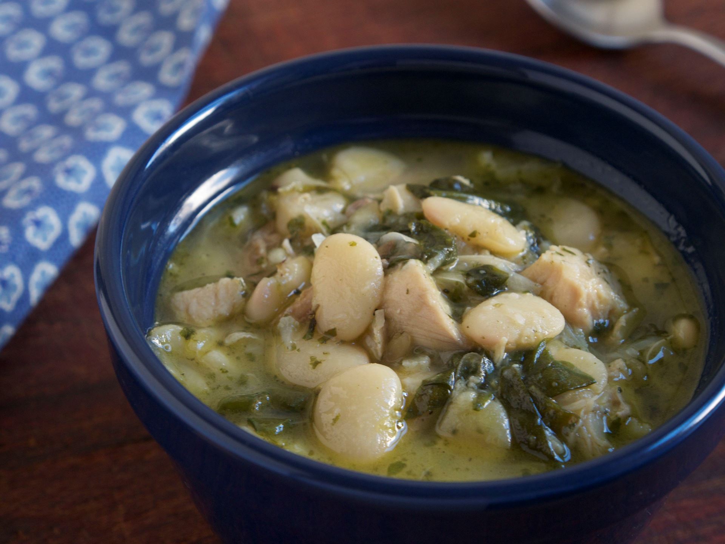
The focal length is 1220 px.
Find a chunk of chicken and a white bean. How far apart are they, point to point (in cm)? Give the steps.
Chunk of chicken: at (577, 286), depth ~ 26.0 cm
White bean: at (346, 285), depth ~ 25.8 cm
Offset across the image ~ 4.9 cm
Depth offset = 26.0 - 25.8 = 0.2 cm
Distance = sqrt(offset across the image**2 + depth offset**2) = sqrt(4.9**2 + 0.2**2) = 4.9 cm
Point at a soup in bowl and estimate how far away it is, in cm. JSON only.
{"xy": [430, 314], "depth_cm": 25.2}
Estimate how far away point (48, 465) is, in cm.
28.1
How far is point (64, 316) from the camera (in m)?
0.316
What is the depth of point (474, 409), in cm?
24.0
